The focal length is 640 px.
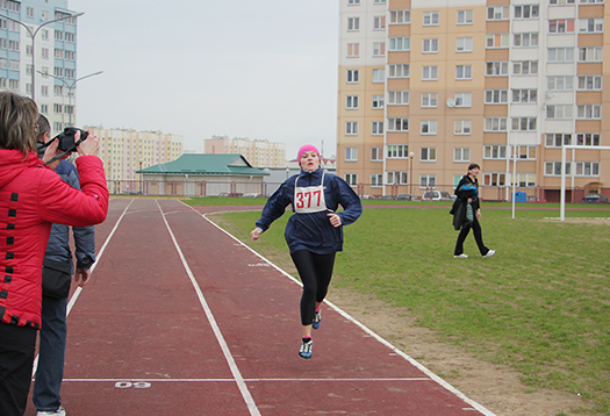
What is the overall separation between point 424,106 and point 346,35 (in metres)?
12.9

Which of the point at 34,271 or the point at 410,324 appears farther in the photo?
the point at 410,324

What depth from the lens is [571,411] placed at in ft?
16.1

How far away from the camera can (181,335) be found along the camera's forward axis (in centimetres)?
718

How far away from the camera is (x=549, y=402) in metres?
5.15

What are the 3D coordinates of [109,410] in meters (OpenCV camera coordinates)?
(-1.43, 1.49, 4.73)

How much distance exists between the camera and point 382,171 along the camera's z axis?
236 feet

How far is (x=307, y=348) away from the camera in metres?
6.22

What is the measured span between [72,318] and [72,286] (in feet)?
7.68

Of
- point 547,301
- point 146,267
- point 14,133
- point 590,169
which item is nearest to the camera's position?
point 14,133

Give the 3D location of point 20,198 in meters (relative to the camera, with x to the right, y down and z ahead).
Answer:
(-1.33, -0.05, 3.02)

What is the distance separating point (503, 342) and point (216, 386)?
3409 millimetres

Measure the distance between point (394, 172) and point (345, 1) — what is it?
67.2 feet

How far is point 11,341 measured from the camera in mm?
2986

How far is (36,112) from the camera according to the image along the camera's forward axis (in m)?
3.18

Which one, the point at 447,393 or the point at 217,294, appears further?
the point at 217,294

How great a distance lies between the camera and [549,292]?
10169mm

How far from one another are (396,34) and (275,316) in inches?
2580

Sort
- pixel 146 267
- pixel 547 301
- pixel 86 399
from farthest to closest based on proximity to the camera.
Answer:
pixel 146 267 > pixel 547 301 > pixel 86 399

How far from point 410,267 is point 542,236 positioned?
901 cm

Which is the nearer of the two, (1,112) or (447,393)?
(1,112)

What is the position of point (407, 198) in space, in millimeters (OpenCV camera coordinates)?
(10051, -971, 63267)

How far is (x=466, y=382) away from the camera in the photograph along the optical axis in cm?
567
